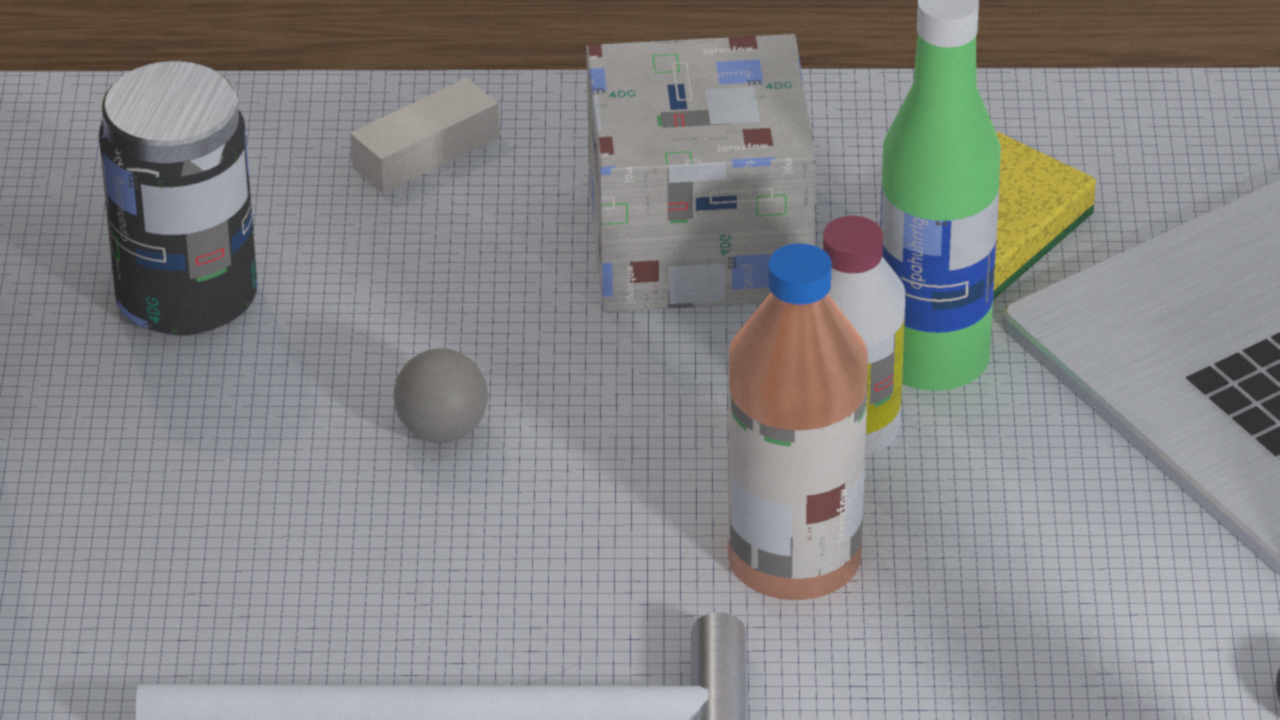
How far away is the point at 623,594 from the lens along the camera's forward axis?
2428 mm

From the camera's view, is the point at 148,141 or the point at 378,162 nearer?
the point at 148,141

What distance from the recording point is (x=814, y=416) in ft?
7.69

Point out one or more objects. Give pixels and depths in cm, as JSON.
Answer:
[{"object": "ball", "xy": [440, 395], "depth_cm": 248.0}, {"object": "bottle", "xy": [796, 435], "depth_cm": 235.1}]

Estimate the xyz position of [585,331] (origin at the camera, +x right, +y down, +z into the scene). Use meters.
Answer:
(-0.029, -0.015, 2.579)

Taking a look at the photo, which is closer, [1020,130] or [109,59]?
[1020,130]

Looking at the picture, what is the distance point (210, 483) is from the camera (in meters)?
2.49

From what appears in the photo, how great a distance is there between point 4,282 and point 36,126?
13.4 centimetres

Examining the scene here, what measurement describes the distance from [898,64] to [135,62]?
64.5cm

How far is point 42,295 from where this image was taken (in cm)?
260.4

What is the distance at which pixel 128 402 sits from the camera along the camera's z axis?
253.9 centimetres

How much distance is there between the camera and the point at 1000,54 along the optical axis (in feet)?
13.53

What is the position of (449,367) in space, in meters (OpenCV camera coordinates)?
(-0.097, 0.004, 2.485)

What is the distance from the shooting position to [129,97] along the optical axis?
2.52 m

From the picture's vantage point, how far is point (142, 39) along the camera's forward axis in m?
4.15

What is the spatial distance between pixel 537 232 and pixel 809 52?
1.51 meters

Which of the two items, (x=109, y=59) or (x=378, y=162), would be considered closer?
(x=378, y=162)

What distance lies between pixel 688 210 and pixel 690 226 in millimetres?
11
